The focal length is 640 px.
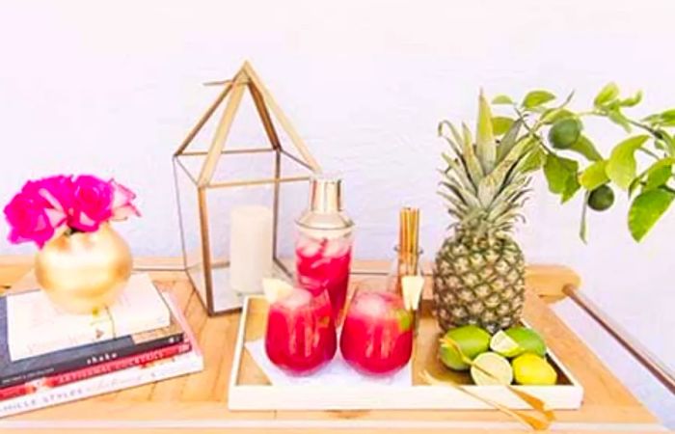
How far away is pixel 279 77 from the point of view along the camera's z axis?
1.09 m

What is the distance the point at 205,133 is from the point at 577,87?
0.65m

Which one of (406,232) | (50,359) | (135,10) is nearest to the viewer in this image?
(50,359)

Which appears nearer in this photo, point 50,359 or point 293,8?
point 50,359

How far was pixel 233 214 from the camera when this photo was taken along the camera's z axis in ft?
3.14

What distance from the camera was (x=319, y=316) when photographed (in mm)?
759

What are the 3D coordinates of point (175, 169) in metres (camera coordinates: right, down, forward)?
(-0.27, -0.08, 1.06)

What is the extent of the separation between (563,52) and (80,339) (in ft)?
2.91

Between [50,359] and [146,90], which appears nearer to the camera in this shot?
[50,359]

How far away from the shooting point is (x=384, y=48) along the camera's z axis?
3.56 ft

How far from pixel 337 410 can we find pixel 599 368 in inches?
14.0

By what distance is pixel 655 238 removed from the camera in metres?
1.20

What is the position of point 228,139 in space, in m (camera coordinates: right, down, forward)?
(-0.19, -0.13, 1.11)

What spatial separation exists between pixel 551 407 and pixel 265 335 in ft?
1.13

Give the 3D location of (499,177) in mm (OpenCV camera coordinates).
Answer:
(209, -50, 824)

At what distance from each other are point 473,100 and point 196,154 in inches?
19.0

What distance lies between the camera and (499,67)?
3.62 ft

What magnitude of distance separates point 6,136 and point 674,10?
1.17 m

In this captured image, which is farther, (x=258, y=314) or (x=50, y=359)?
(x=258, y=314)

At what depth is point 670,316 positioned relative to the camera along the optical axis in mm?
1246

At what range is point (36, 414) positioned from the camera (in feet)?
2.31

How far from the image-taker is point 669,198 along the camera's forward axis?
0.81 meters

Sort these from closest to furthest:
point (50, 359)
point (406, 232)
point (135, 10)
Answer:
point (50, 359) → point (406, 232) → point (135, 10)
